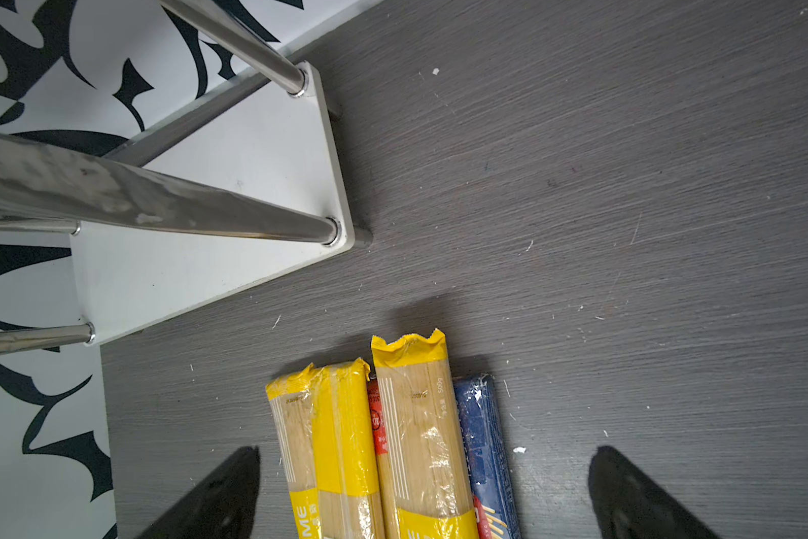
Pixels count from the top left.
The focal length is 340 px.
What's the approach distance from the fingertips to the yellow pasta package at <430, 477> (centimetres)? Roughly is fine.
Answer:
14 cm
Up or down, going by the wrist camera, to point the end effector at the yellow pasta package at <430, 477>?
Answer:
Down
